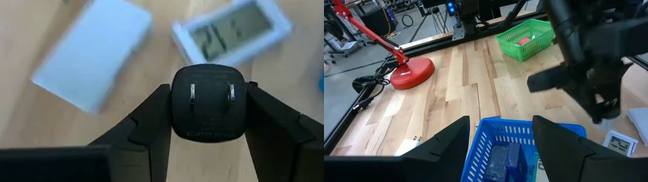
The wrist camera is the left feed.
Width of the small white display at pixel (232, 32) greater than 0.053 m? Return a boolean.
Answer:
False
Guess how far the small white display at pixel (232, 32) is from the lens. [m] Roughly is fine. Tell me briefly.
Answer:
I'd say 0.14 m.
Of the small plug adapter at pixel (209, 101) and the pale blue box at pixel (92, 52), which sits deeper in the scene? Tell me briefly.
Answer:
My answer is the pale blue box.
